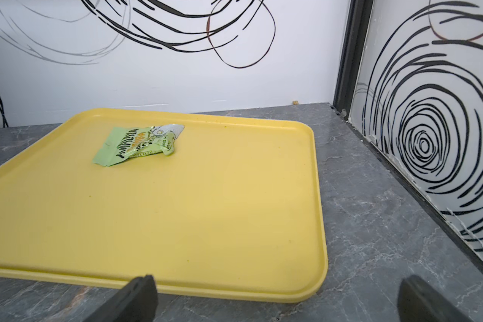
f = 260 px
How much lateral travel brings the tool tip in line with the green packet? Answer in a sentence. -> The lateral shift required before the jaws line up with the green packet is 21.3 cm left.
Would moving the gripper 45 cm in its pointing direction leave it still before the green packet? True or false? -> false
